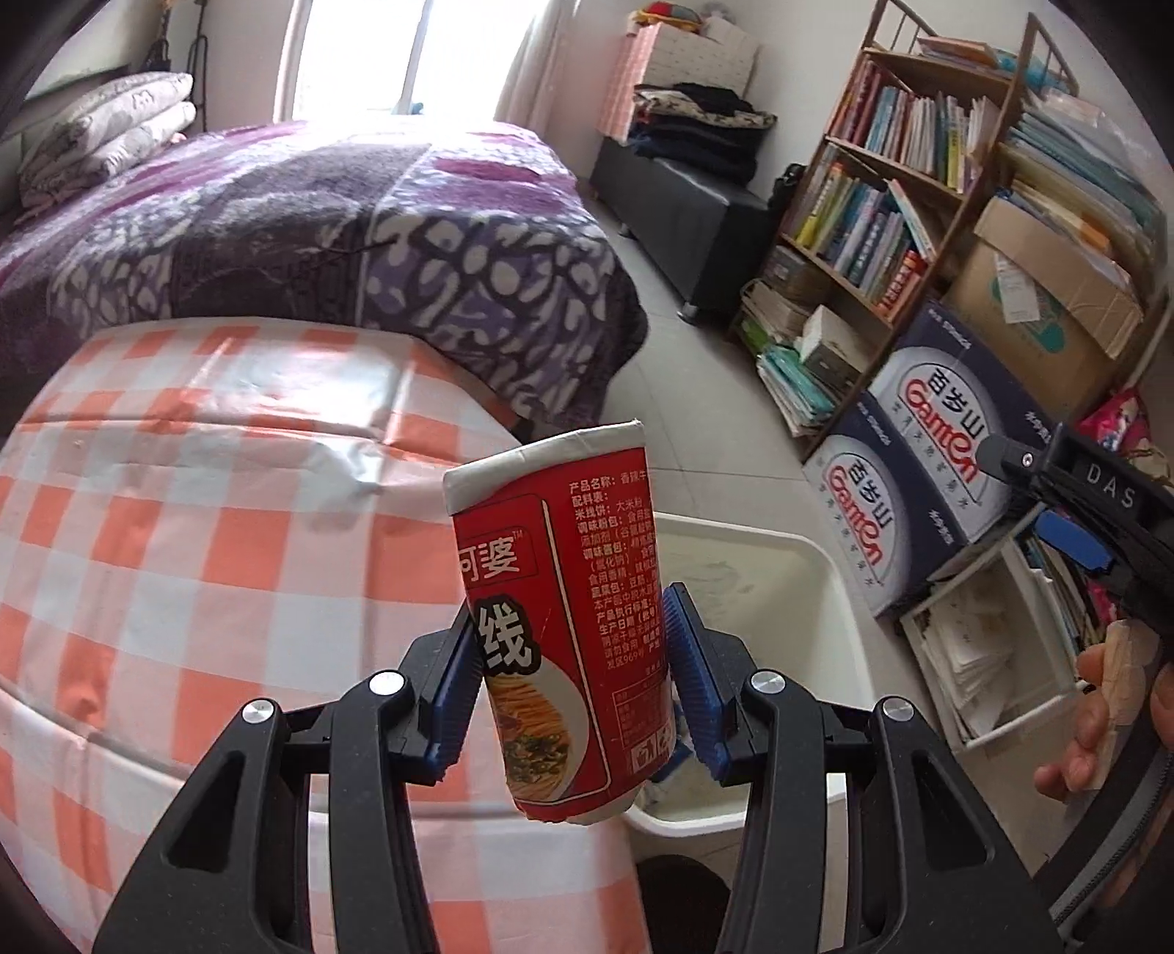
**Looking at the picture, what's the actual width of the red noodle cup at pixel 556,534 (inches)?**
1.6 in

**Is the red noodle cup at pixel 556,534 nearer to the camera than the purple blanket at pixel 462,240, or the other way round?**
the red noodle cup

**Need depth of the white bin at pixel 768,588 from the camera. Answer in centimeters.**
39.4 cm

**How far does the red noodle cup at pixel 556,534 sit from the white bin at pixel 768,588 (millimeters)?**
364 mm

